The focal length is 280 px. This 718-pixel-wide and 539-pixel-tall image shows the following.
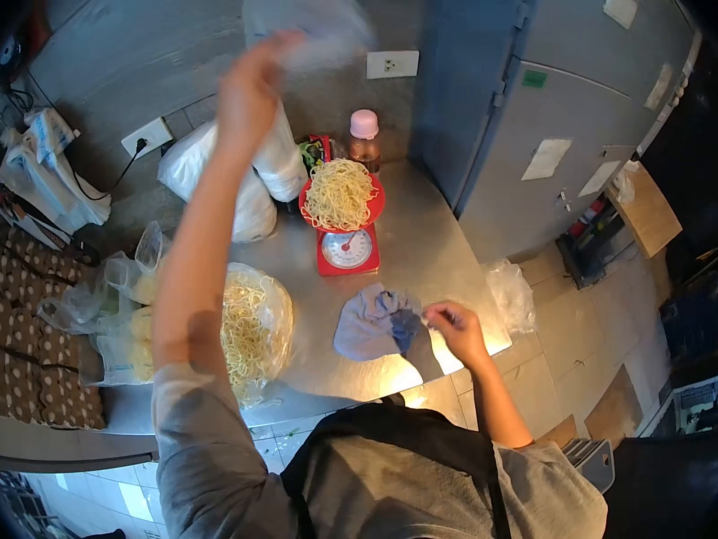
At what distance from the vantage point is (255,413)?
49.3 centimetres

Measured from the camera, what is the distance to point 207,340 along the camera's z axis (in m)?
0.24

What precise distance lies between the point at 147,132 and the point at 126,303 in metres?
0.42

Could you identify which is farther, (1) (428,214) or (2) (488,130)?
(1) (428,214)

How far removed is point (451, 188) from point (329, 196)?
1.210 ft

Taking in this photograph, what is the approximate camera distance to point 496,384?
0.34 metres

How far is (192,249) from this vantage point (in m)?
0.21

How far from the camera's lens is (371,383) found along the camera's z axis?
1.747 ft

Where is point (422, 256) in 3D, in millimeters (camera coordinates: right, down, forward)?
(151, -31, 644)

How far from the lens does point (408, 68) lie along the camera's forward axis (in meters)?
0.50

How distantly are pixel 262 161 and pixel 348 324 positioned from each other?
0.38 m

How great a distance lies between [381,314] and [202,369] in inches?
15.59

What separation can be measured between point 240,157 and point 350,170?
0.907 ft

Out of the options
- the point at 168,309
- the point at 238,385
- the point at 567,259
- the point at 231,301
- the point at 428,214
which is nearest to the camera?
the point at 168,309

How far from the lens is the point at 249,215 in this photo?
589 mm

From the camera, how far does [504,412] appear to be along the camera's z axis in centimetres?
32.4

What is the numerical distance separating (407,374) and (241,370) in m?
0.33

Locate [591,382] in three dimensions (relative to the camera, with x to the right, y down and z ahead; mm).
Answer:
(1382, 654, 1087)

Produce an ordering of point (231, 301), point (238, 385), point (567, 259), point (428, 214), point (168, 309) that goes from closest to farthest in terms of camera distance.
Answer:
point (168, 309) < point (238, 385) < point (231, 301) < point (428, 214) < point (567, 259)

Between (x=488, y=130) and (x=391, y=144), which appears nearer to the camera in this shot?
(x=488, y=130)

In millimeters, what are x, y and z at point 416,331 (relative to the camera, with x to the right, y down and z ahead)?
(120, 129, 559)

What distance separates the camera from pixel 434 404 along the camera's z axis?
4.119 feet

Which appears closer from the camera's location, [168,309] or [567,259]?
[168,309]
